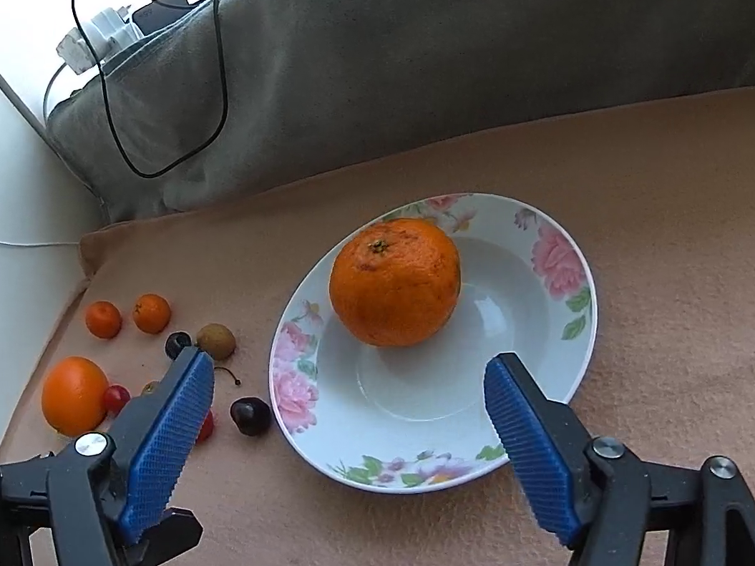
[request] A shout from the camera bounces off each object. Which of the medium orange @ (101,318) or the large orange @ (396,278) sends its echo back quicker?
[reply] the large orange
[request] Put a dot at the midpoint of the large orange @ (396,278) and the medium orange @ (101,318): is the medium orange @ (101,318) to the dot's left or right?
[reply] left
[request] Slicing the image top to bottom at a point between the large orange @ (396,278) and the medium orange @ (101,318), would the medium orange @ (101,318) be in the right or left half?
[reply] left
